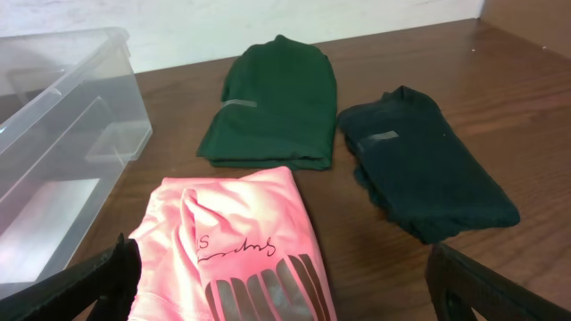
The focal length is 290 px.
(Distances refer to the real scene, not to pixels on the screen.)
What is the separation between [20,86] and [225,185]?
1.115 feet

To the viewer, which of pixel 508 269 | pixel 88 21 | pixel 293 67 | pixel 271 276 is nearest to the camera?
pixel 271 276

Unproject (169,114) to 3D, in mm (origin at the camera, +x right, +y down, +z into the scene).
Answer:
(-174, -69, 445)

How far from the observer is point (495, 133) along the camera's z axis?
33.7 centimetres

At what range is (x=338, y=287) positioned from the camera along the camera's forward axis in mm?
222

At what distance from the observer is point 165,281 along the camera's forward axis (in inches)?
8.31

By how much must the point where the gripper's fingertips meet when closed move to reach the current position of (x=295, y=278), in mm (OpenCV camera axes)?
(9, 44, 95)

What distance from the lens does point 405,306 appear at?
0.207m

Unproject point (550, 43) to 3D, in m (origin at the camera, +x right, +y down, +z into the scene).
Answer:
(0.447, -0.193, 0.479)

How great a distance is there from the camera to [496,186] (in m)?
0.244

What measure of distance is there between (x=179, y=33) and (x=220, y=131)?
1.039 feet

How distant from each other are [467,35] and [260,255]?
23.41 inches

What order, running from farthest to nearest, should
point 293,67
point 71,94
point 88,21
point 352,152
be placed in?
point 88,21
point 293,67
point 352,152
point 71,94

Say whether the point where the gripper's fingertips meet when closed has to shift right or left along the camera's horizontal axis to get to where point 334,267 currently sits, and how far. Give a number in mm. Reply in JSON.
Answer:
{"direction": "right", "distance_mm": 42}

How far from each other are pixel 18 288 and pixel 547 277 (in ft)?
1.350

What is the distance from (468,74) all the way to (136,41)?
22.86 inches

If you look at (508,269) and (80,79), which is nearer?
(508,269)

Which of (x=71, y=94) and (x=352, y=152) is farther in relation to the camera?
(x=352, y=152)

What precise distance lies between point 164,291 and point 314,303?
0.351 feet

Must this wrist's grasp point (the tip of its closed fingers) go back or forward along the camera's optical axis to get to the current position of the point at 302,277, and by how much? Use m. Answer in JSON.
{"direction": "forward", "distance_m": 0.097}

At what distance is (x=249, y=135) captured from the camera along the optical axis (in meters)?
0.334

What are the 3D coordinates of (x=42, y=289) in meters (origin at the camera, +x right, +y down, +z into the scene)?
(-0.052, 0.028, 0.062)

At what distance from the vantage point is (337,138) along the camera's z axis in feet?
1.166

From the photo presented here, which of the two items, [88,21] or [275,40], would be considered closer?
[275,40]

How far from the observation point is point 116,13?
1.666 ft

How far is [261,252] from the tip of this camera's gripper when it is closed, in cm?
11.8

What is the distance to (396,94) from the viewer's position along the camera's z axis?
359 mm
